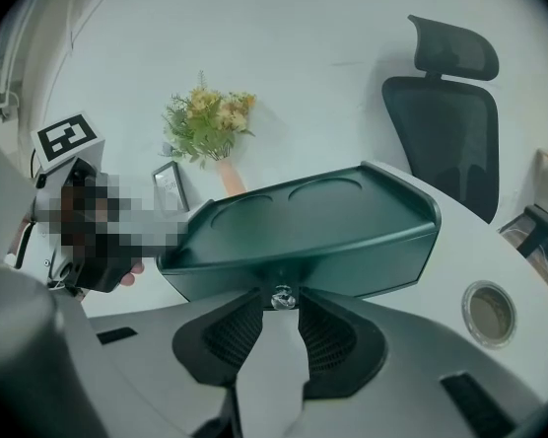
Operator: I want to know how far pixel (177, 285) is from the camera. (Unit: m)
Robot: 0.129
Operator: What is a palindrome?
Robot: A palindrome is a word or phrase that reads the same forwards and backwards.
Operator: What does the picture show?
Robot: It shows a wide-angle view of a gripper in front of a dark green tray on a white table, with flowers and an office chair in the background.
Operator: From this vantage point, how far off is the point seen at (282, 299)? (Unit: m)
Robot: 0.106
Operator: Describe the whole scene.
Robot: A gripper with dark jaws reaches toward a dark green tray on a white table. Behind the tray are yellow flowers and a small frame, and a black office chair stands to the right. On the left is a device with a black-and-white marker, partly hidden by pixelation.
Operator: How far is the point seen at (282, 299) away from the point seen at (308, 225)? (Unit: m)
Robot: 0.065
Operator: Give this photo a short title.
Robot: Gripper at a green tray
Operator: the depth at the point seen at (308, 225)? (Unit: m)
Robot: 0.128
